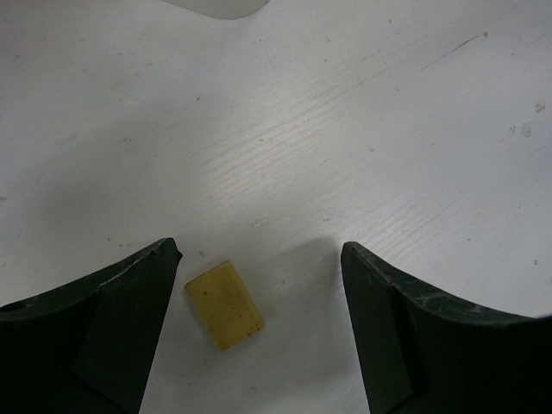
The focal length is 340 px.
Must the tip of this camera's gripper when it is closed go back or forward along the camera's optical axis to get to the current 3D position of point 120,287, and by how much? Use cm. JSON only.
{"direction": "back", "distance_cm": 5.3}

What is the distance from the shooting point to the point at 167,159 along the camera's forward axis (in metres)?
0.154

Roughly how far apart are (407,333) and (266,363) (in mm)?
93

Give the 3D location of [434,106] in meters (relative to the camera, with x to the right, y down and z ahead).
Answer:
(0.083, -0.052, 0.170)

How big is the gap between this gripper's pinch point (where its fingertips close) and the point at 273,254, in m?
0.011

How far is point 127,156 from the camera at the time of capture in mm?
152

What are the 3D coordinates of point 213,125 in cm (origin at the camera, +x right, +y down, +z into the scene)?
(-2.6, -3.9, 15.7)

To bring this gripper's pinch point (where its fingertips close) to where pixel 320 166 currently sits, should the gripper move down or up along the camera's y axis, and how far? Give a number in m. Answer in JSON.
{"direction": "up", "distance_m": 0.037}

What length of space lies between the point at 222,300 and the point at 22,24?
153mm

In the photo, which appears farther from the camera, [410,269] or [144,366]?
[410,269]

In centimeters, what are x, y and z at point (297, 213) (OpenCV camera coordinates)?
(1.3, 0.1, 15.9)

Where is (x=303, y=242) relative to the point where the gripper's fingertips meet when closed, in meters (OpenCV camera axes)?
(0.021, -0.002, 0.009)

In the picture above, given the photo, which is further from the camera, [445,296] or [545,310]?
[545,310]

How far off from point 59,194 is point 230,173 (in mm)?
76

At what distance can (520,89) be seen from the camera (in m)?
0.176

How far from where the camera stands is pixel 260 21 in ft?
0.534

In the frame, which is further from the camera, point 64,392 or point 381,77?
point 381,77

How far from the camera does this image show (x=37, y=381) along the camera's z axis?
0.213 ft

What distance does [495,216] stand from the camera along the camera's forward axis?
0.558ft

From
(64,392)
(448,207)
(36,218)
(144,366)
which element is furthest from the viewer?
(448,207)

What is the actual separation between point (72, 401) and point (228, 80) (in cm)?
13.6

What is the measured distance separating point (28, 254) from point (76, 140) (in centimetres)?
5.4

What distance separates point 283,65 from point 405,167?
7.8cm

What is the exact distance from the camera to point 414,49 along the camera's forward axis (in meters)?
0.171

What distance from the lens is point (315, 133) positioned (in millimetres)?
162

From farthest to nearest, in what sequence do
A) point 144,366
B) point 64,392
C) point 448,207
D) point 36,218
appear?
point 448,207 → point 36,218 → point 144,366 → point 64,392

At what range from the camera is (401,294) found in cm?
8.5
